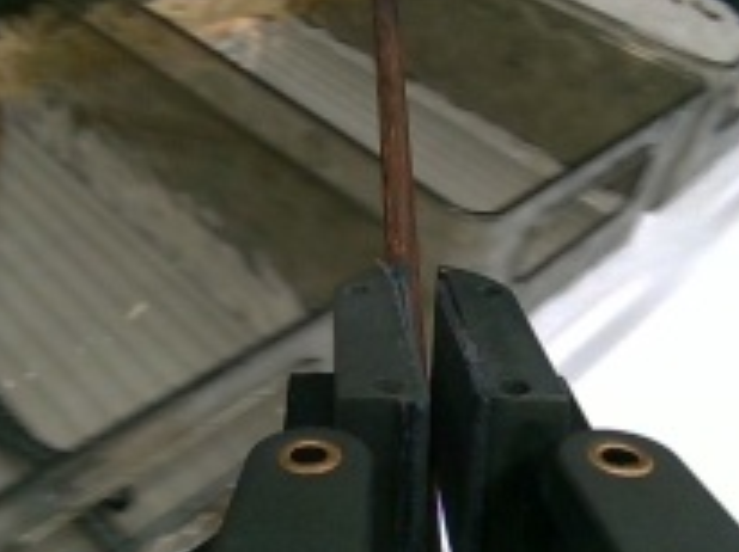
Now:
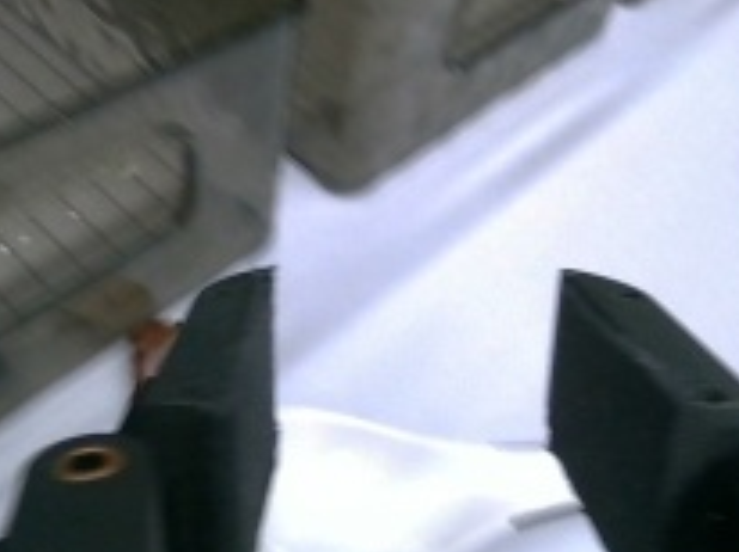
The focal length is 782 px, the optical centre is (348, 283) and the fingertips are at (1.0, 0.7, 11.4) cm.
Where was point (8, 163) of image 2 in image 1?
[181, 411]
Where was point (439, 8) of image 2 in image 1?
[511, 242]
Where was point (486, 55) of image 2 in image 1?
[542, 270]
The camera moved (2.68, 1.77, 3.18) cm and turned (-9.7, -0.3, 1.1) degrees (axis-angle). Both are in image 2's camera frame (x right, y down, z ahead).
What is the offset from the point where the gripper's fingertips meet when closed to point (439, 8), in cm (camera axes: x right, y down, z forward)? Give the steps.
Match in image 1: (511, 242)
Lens distortion: small
Without the rotation = (511, 242) rotated by (9.7, 0.3, -1.1) degrees = (517, 103)
Disparity in y = 103 - 8 = 95 px
Pixels from centre = 103 - 283 = -180 px
Depth = (focal length * move down - pixels from centre * move ahead) / disparity = (782 * 1.77 - (-180) * 3.18) / 95 = (1384.14 - (-572.4)) / 95 = 1956.54 / 95 = 20.6 cm
Right of the camera = (x - centre x) * depth / focal length = (439 - 348) * 20.6 / 782 = 2.4 cm
Down from the camera = (y - centre y) * depth / focal length = (8 - 283) * 20.6 / 782 = -7.2 cm
From the fingertips = (right, down, depth) - fingertips = (2.4, -7.2, 20.6) - (1.0, 0.7, 11.4) = (1.4, -7.9, 9.2) cm
If I closed now, would that point be between the fingertips? no
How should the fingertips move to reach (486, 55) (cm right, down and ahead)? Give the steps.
Match in image 1: (542, 270)
Lens distortion: small
Without the rotation = (542, 270) rotated by (9.7, 0.3, -1.1) degrees = (548, 132)
Disparity in y = 132 - 55 = 77 px
Pixels from centre = 132 - 283 = -151 px
Depth = (focal length * move down - pixels from centre * move ahead) / disparity = (782 * 1.77 - (-151) * 3.18) / 77 = (1384.14 - (-480.18)) / 77 = 1864.32 / 77 = 24.2 cm
Right of the camera = (x - centre x) * depth / focal length = (486 - 348) * 24.2 / 782 = 4.3 cm
Down from the camera = (y - centre y) * depth / focal length = (55 - 283) * 24.2 / 782 = -7.1 cm
From the fingertips = (right, down, depth) - fingertips = (4.3, -7.1, 24.2) - (1.0, 0.7, 11.4) = (3.3, -7.8, 12.8) cm
If I closed now, would that point be between the fingertips? no
